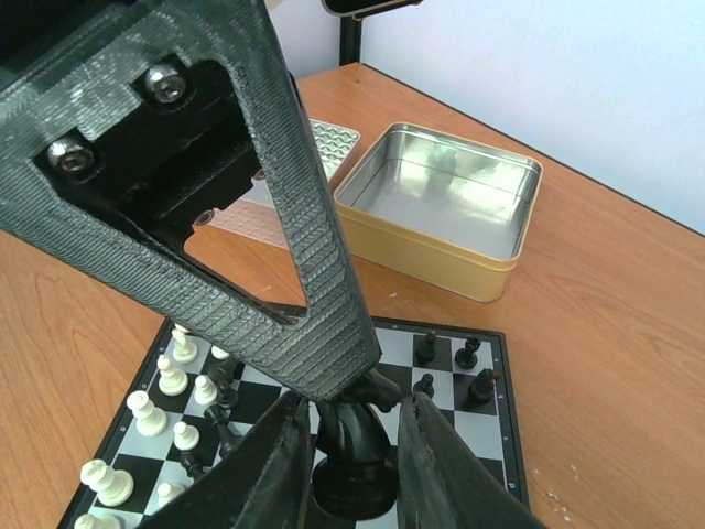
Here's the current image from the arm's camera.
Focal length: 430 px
Question: For the fingertips to meet the board at (488, 427), what sideways, vertical and forward/back shift is required? Reply in plain English.
Answer: It needs 94 millimetres to the right, 174 millimetres down and 150 millimetres forward.

